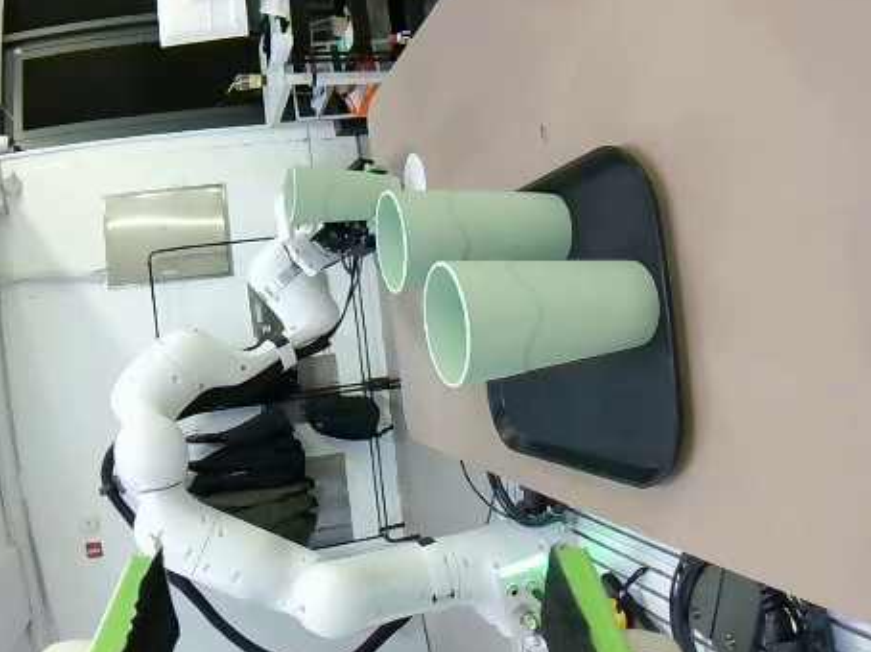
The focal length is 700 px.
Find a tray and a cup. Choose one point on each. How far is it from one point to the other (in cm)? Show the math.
Tray: pixel (601, 415), depth ≈ 57.5 cm
Cup: pixel (503, 319), depth ≈ 43.5 cm
Offset across the image ≈ 14.0 cm
Depth offset = 57.5 - 43.5 = 14.0 cm
Distance = √(offset across the image² + depth offset²) = √(14.0² + 14.0²) = 19.8 cm
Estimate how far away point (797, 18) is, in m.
0.289
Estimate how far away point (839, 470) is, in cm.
31.9
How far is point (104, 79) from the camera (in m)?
4.020
